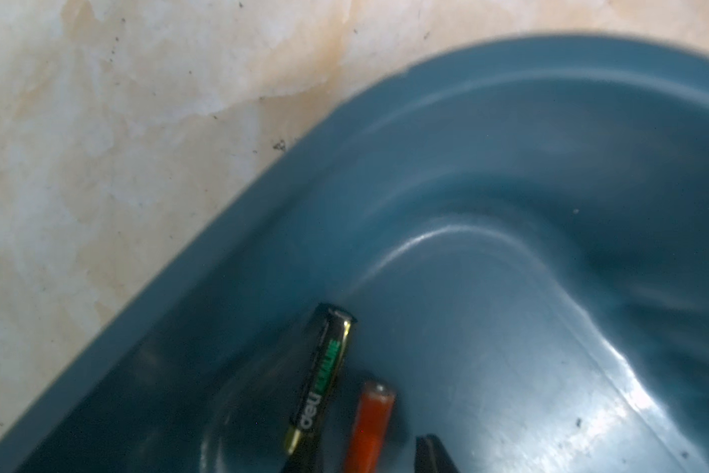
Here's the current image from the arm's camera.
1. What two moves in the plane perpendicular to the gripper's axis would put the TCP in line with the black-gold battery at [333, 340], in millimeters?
Move the gripper 14 millimeters to the left and 21 millimeters up.
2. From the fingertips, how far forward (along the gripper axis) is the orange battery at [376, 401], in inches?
It's 0.5 inches.
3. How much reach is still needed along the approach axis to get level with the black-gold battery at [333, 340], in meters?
Roughly 0.020 meters.
